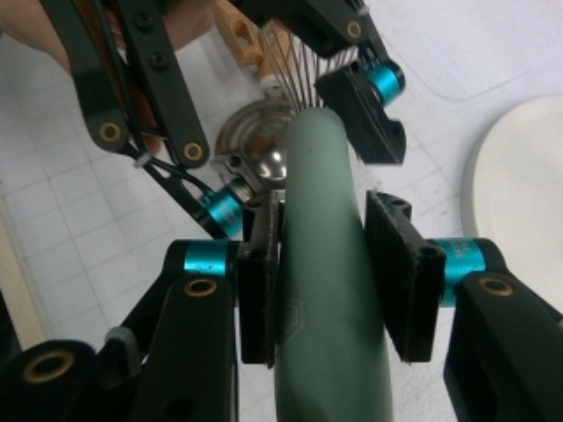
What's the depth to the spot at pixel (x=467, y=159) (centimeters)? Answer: 25.5 cm.
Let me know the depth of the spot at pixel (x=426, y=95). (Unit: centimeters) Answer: 26.9 cm.
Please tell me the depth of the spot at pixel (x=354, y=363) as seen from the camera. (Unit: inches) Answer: 2.6 in.
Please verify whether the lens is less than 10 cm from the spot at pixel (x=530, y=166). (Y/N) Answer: N.
